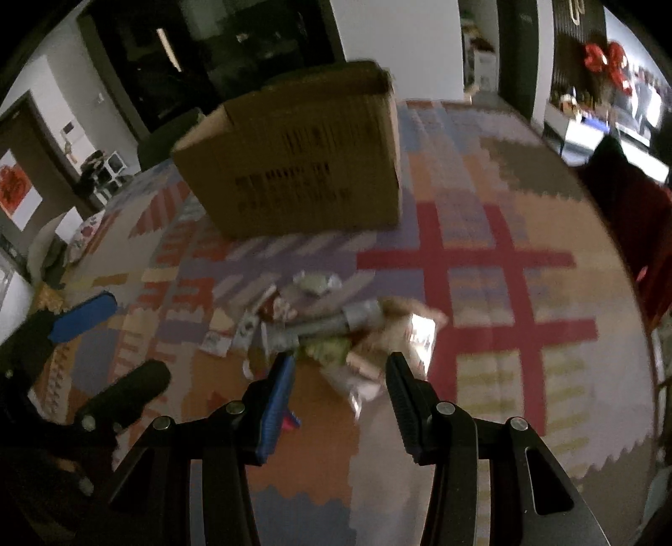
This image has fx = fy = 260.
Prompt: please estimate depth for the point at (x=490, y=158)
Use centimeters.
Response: 32.4 cm

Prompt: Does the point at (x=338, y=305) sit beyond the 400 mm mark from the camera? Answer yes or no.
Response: no

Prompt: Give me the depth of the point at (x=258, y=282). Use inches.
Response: 11.1 in

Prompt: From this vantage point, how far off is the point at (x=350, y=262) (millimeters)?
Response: 269 mm

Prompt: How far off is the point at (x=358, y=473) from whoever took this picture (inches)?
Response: 6.5 in

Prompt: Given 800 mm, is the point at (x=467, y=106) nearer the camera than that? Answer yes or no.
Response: yes

